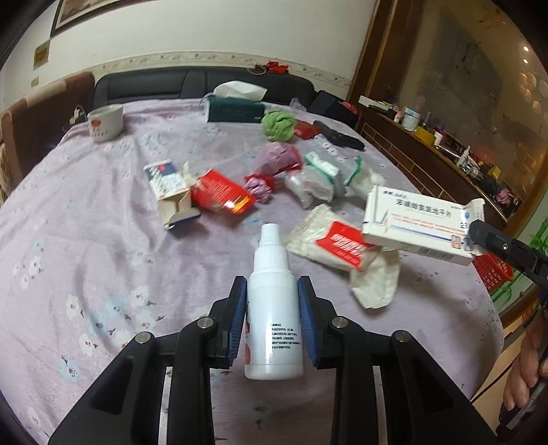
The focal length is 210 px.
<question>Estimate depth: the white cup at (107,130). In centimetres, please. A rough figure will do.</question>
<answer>29 cm</answer>
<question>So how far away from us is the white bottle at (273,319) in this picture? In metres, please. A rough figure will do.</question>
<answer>0.10 m</answer>
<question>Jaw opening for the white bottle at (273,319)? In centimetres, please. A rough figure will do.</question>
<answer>3 cm</answer>
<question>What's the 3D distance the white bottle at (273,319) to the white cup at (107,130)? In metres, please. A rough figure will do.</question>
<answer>0.46 m</answer>
